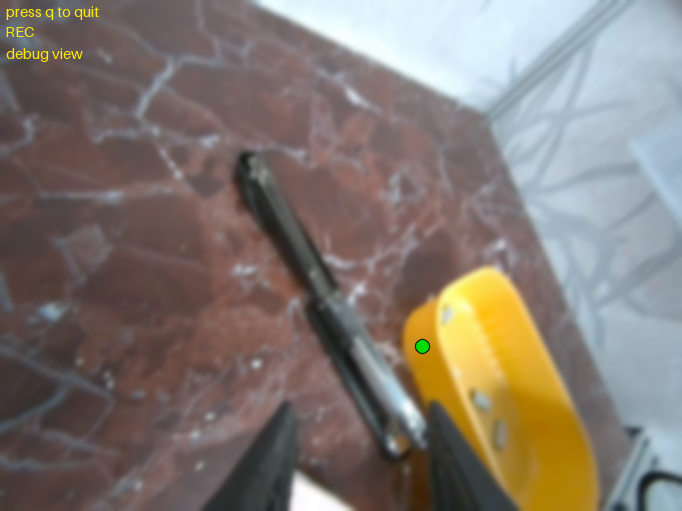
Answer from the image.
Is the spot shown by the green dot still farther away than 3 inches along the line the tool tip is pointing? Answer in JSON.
{"value": true}
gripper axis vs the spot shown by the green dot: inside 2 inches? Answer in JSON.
{"value": false}
